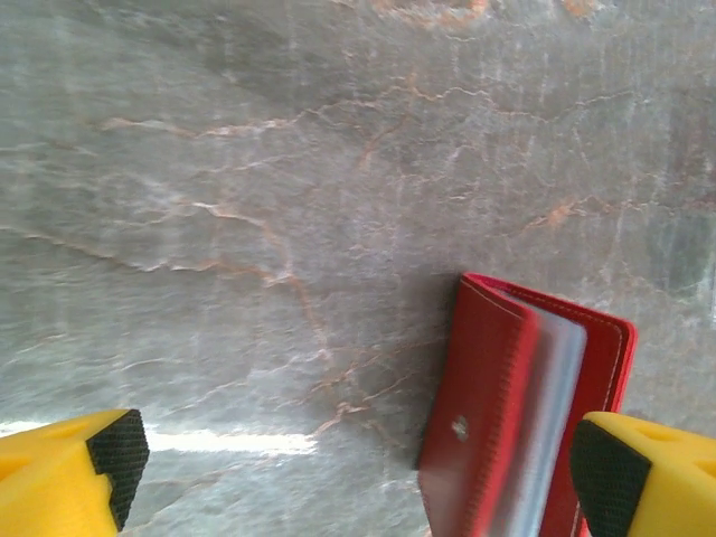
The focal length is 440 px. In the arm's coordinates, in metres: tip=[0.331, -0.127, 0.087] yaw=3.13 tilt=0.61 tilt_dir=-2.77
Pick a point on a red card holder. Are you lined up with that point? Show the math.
Red card holder: at (473, 425)
Going straight down, the gripper lands at: (242, 325)
Error right in the picture ≈ 0.075 m
Error up in the picture ≈ -0.043 m
Picture right, in the arm's axes = (cos(yaw), sin(yaw)) = (cos(3.13), sin(3.13)) = (-1.000, 0.012)
Picture up, in the arm's axes = (-sin(yaw), cos(yaw)) = (-0.012, -1.000)
Move = error right * picture right + error up * picture up = 0.075 * (-1.000, 0.012) + (-0.043) * (-0.012, -1.000) = (-0.074, 0.044) m
Goal = tip + move = (0.331, -0.127) + (-0.074, 0.044) = (0.257, -0.083) m
Distance to move = sqrt((-0.074)^2 + 0.044^2) = 0.086 m
Lined up (within 0.02 m)? 0.086 >= 0.02, so no
